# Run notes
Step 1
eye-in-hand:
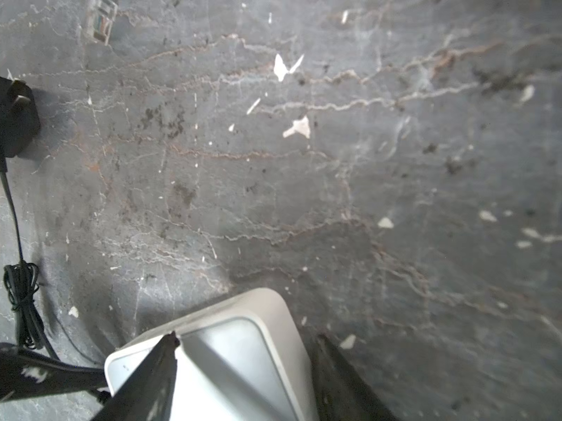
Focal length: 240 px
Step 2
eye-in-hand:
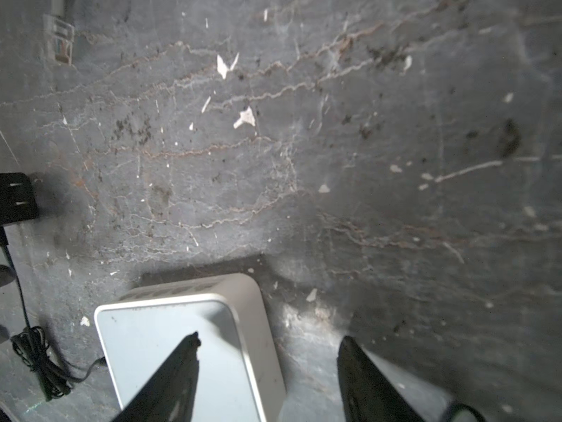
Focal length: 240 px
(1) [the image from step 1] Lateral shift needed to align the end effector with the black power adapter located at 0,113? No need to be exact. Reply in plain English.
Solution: Close to 172 millimeters to the left.
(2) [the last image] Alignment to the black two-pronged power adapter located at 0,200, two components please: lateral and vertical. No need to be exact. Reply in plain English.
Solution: Correction is 193 millimeters to the left and 17 millimeters up.
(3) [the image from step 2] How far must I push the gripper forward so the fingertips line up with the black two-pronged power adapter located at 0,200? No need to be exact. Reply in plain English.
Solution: 97 millimeters or so.
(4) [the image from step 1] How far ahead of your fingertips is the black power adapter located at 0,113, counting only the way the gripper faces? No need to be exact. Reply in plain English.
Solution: That'd be 119 millimeters.
